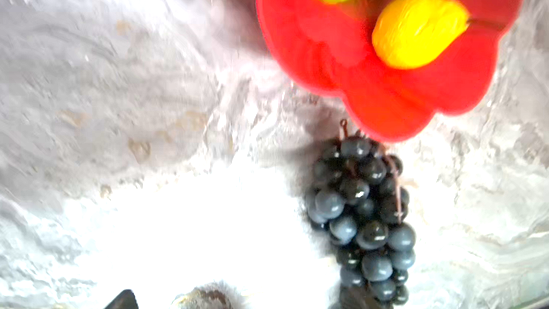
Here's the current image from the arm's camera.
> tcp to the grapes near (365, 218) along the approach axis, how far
7.1 cm
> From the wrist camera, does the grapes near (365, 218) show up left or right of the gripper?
Right
